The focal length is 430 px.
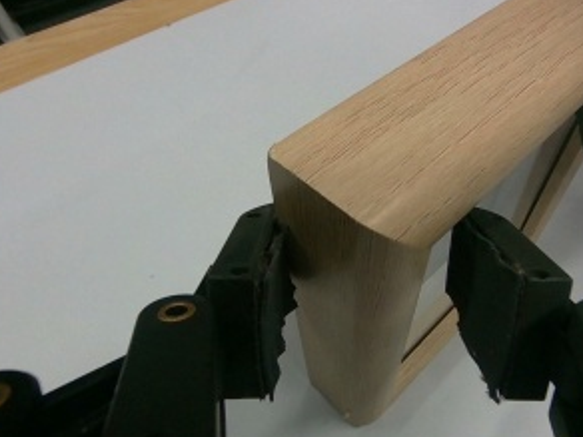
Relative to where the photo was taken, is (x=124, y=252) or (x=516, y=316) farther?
(x=124, y=252)

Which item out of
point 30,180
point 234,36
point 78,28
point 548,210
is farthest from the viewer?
point 78,28

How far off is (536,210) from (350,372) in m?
0.102

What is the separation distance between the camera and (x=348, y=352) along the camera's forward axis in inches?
4.03

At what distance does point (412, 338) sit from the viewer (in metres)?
0.122

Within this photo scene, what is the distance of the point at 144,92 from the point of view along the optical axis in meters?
0.281

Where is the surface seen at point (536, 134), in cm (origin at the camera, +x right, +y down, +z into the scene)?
(4.9, -1.7, 8.3)

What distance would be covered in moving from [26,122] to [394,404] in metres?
0.259

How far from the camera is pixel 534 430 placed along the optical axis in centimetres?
15.1

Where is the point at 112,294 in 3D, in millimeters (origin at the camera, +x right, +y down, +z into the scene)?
(-79, 34, 199)

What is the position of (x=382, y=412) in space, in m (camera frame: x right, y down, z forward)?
(0.034, 0.071, 0.155)

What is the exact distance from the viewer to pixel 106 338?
7.35 inches

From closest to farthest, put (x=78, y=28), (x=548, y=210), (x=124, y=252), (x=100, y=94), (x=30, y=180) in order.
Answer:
(x=548, y=210)
(x=124, y=252)
(x=30, y=180)
(x=100, y=94)
(x=78, y=28)

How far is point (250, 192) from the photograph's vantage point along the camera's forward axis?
0.228 meters

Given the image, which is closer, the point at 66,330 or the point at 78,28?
the point at 66,330

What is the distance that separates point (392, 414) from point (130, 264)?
0.133 metres

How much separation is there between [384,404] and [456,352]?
0.141ft

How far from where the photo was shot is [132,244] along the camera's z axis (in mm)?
214

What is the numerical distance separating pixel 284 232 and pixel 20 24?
1800mm

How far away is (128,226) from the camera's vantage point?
0.722 ft

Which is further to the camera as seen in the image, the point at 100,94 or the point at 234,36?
the point at 234,36

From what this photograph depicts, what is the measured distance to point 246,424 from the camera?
0.162 metres

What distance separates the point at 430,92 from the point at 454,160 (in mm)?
17
